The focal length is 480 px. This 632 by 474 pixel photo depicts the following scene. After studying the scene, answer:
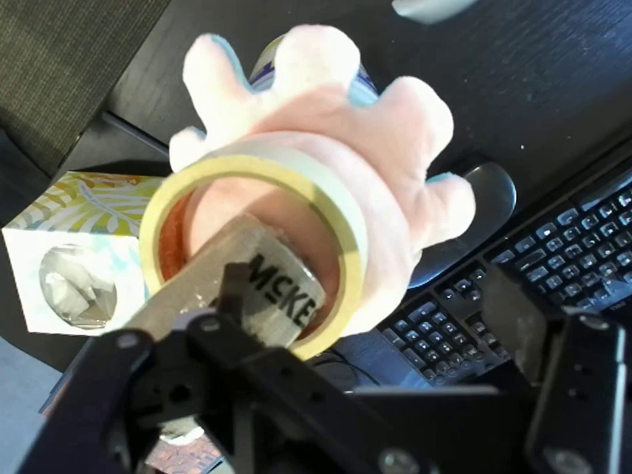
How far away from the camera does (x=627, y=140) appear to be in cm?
49.4

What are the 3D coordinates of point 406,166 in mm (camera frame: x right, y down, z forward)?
(43, -33, 234)

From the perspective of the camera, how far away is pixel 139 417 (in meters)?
0.11

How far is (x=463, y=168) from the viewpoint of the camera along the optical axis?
483 mm

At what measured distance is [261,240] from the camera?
6.79 inches

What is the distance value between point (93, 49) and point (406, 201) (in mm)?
1130

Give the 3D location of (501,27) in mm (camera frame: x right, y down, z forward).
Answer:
(163, -185, 440)

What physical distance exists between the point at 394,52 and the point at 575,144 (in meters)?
0.21

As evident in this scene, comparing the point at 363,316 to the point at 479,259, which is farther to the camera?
the point at 479,259

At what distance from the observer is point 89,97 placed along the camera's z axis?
1.17 m

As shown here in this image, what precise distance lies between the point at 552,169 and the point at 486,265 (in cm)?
11.6

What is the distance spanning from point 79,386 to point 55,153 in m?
1.34

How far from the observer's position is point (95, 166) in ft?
1.60

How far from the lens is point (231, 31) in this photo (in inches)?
17.01

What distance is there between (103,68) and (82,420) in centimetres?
123.4

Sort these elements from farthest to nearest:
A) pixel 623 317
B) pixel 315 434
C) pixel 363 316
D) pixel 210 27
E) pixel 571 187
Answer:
pixel 623 317, pixel 571 187, pixel 210 27, pixel 363 316, pixel 315 434

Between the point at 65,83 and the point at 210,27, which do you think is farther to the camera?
the point at 65,83

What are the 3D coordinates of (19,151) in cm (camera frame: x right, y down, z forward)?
(-77.3, -22.3, 120.8)

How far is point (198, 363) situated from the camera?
0.354 feet

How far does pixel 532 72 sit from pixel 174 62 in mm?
331

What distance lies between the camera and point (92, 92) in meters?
1.16

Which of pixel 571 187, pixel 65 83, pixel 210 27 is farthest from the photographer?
pixel 65 83

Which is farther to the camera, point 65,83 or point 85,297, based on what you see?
point 65,83
